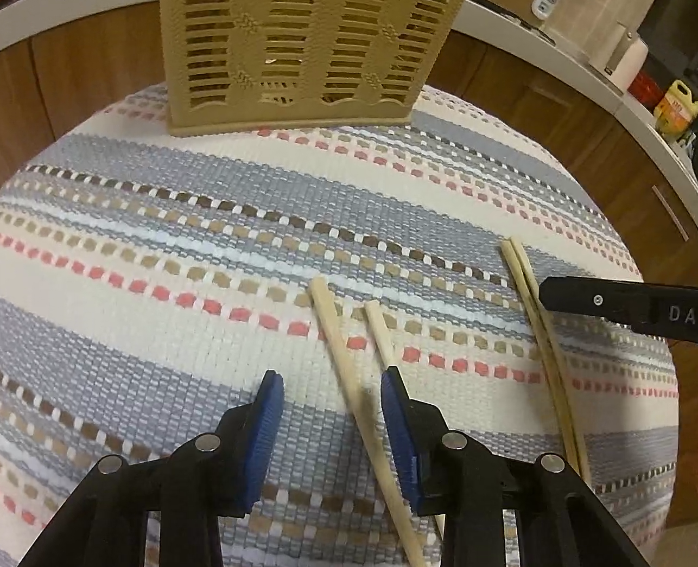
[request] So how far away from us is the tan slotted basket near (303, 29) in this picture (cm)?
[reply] 14.6 cm
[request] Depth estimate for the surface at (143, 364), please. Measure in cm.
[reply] 11.6 cm
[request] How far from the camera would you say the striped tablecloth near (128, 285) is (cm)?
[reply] 13.0 cm
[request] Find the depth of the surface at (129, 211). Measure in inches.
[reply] 5.8 in
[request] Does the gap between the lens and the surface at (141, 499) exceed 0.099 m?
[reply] no
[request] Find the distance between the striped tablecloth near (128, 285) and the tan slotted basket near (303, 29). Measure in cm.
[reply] 16.3 cm
